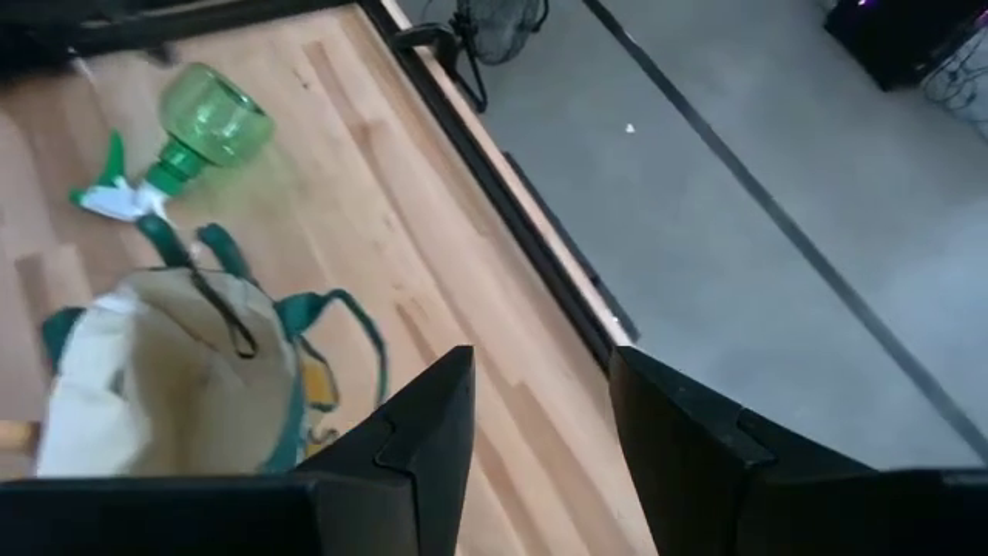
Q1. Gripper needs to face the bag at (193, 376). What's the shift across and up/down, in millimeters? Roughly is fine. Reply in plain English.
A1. 246 millimeters left and 145 millimeters down in the end effector's frame.

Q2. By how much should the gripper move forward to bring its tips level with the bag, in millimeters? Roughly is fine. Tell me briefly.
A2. Approx. 230 millimeters.

